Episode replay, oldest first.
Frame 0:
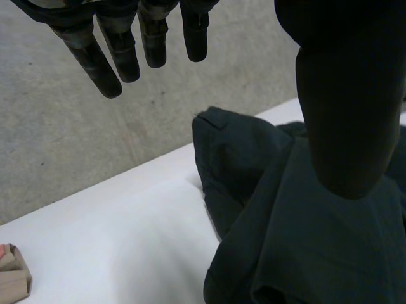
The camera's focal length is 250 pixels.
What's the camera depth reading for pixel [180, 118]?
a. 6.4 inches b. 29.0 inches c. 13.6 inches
b
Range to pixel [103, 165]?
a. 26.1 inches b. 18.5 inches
a
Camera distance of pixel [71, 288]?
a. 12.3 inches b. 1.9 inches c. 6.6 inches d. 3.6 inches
a
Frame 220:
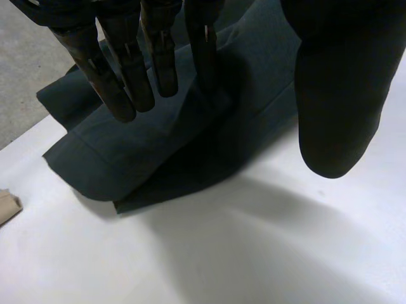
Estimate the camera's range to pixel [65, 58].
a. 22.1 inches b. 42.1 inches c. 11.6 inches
a
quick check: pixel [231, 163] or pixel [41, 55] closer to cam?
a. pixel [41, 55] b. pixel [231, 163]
b
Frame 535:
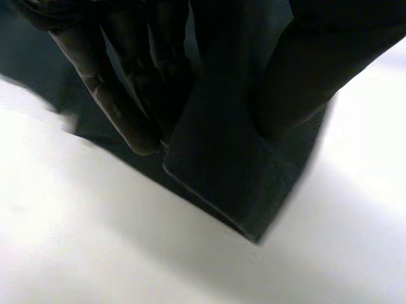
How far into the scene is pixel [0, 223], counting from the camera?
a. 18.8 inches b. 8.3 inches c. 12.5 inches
b
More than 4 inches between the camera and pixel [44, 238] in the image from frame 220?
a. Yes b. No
a
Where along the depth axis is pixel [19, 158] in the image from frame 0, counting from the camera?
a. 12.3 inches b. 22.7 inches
b
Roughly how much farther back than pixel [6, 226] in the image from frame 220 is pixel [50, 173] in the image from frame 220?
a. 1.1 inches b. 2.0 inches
b
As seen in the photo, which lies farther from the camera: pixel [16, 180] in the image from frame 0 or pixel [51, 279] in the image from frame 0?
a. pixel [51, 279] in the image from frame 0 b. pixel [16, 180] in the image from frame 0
b
